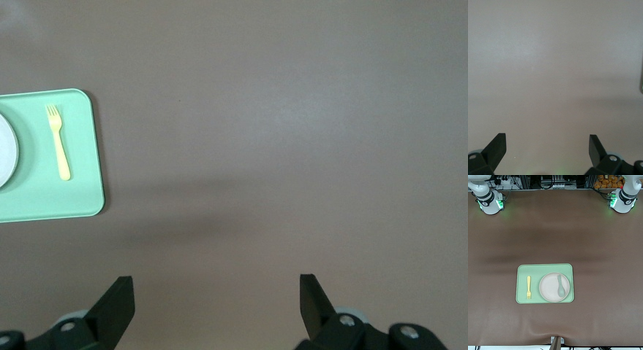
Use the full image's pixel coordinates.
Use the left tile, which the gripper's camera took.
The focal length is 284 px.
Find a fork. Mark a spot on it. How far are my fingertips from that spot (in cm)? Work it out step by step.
Where the fingertips would meet: at (217, 278), depth ~ 16.4 cm
Fork: at (59, 142), depth ~ 58.4 cm
Forward = object depth - fingertip depth = 58.4 - 16.4 = 42.0 cm
Right of the fingertips ~ -35.7 cm
Down from the fingertips ~ -13.0 cm
Straight-line distance = sqrt(forward**2 + right**2 + down**2) = sqrt(42.0**2 + (-35.7)**2 + (-13.0)**2) = 56.6 cm
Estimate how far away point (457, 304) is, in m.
0.595
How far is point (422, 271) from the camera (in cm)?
59.0
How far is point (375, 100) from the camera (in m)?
0.552
